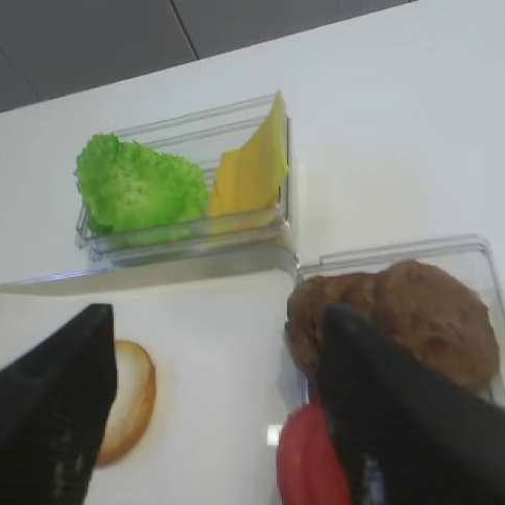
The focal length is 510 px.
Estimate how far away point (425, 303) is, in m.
0.333
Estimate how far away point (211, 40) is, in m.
0.921
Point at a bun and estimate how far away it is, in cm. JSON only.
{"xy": [130, 412], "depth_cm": 40.3}
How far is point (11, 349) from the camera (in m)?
0.509
